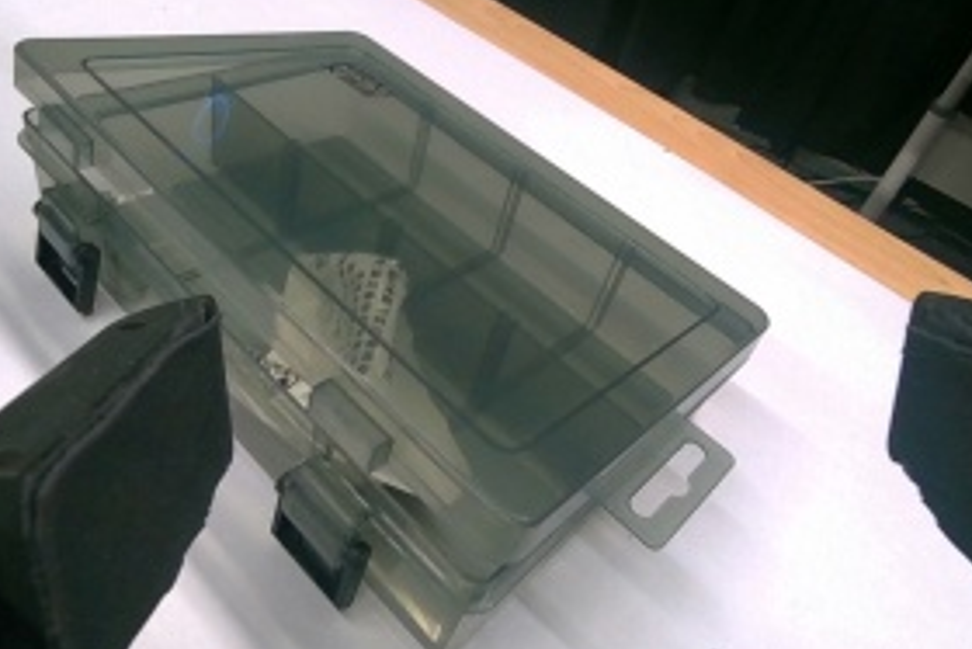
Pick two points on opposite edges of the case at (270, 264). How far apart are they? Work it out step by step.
Actual span ≈ 21.2 cm
Edge pixels: (21, 92), (667, 537)
Span in pixels = √((667 − 21)² + (537 − 92)²) = 784 px
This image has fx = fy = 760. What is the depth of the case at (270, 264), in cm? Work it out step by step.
Depth = focal length × actual span ÷ span in pixels = 760 × 21.2 ÷ 784 = 20.6 cm
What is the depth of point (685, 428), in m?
0.20
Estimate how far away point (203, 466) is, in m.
0.08
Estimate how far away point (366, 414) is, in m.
0.15
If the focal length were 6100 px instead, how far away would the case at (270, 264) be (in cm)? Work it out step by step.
Depth = focal length × actual span ÷ span in pixels = 6100 × 21.2 ÷ 784 = 164.9 cm
